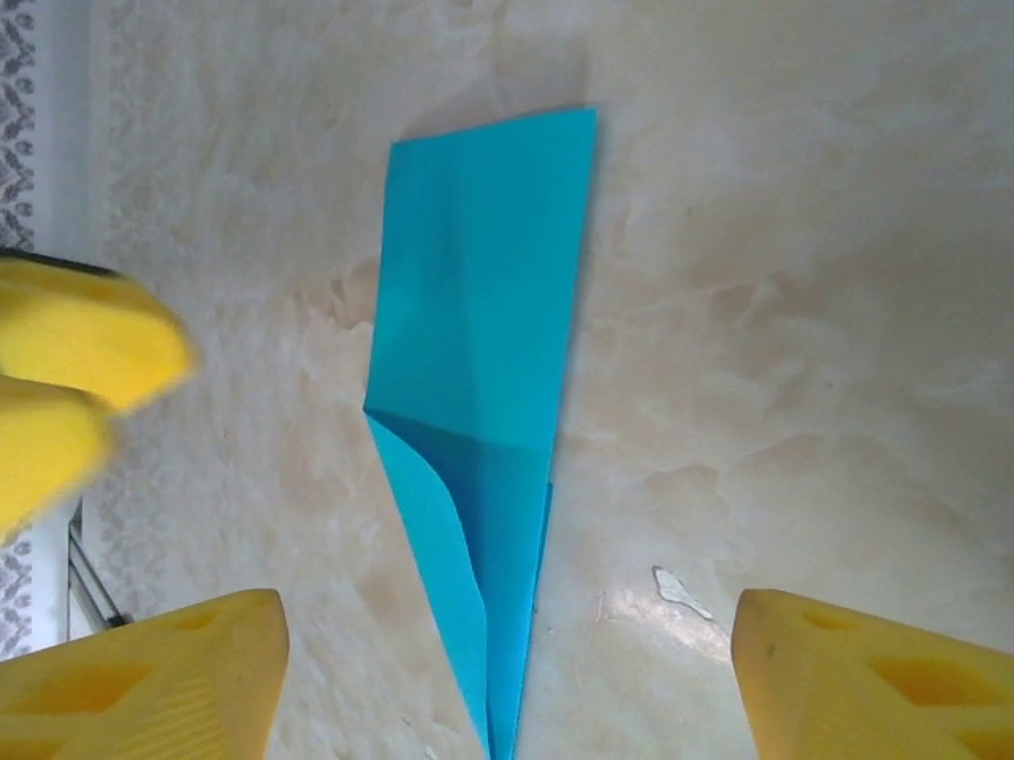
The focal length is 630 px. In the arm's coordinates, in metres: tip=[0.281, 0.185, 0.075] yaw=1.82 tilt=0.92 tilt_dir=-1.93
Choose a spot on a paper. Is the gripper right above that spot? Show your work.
Paper: pixel (484, 205)
Spot straight below the gripper: (723, 550)
Offset right in the picture ≈ -0.074 m
Offset up in the picture ≈ 0.093 m
Picture right, in the arm's axes = (cos(yaw), sin(yaw)) = (cos(1.82), sin(1.82)) = (-0.247, 0.969)
Picture up, in the arm's axes = (-sin(yaw), cos(yaw)) = (-0.969, -0.247)
Move = offset right × picture right + offset up × picture up = -0.074 × (-0.247, 0.969) + 0.093 × (-0.969, -0.247) = (-0.072, -0.095) m
Target = tip + move = (0.281, 0.185) + (-0.072, -0.095) = (0.209, 0.090) m
Distance to move = √((-0.072)² + (-0.095)²) = 0.119 m
Lined up (within 0.02 m)? 0.119 ≥ 0.02, so no
